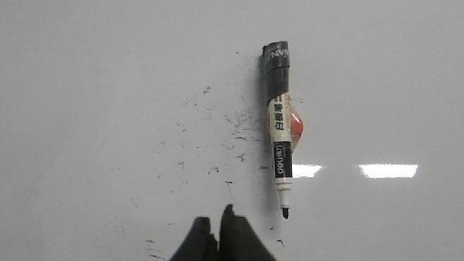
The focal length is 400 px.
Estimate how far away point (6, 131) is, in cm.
34.5
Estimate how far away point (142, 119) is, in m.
0.34
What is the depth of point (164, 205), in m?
0.33
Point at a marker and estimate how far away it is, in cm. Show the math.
Location: (275, 53)
Endpoints: (274, 43), (289, 208)
Size in pixels = √((289 − 274)² + (208 − 43)²) = 166 px
True size ≈ 12.8 cm
Distance = focal length × true size ÷ size in pixels = 400 × 12.8 ÷ 166 = 30.8 cm
